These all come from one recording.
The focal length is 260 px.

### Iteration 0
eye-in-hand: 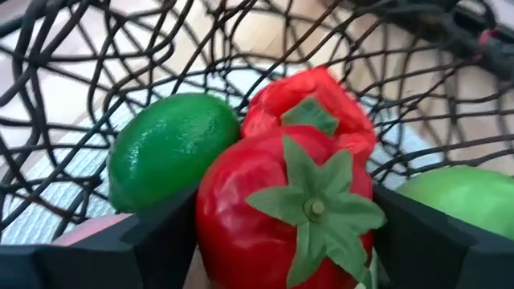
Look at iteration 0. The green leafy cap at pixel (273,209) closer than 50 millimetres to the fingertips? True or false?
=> true

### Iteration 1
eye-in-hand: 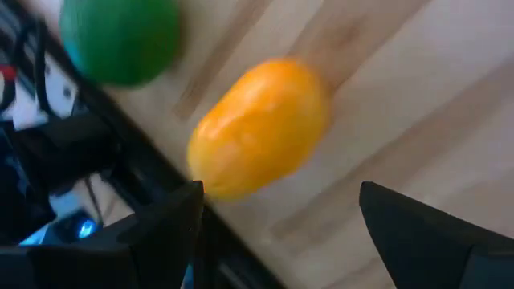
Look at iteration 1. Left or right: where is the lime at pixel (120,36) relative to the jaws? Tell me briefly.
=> Left!
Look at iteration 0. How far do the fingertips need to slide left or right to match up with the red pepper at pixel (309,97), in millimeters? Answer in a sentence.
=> I'd say 18 millimetres right.
